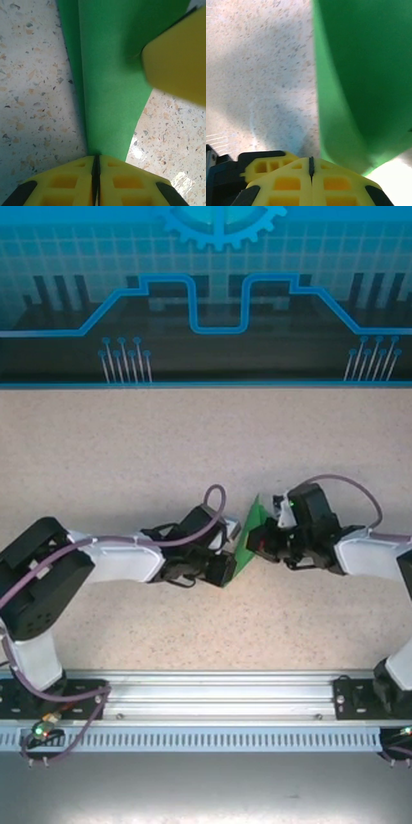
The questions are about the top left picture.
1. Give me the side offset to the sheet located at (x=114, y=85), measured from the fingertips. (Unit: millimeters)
I'd say 10 millimeters to the right.
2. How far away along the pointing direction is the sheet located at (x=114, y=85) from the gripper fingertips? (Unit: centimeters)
Around 2.2 centimeters forward.
